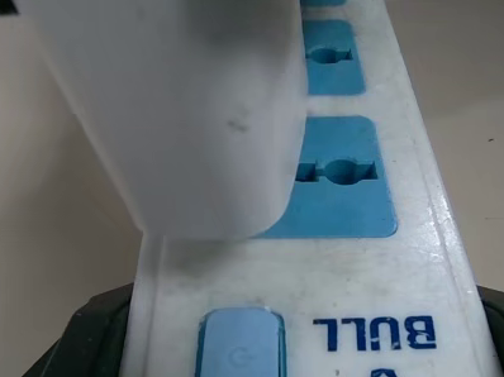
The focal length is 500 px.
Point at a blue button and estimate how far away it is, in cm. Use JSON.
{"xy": [239, 371], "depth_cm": 6.9}
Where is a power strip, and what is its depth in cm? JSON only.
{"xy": [370, 332], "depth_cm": 7.4}
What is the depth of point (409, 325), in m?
0.07
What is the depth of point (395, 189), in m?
0.09
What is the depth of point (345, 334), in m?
0.07
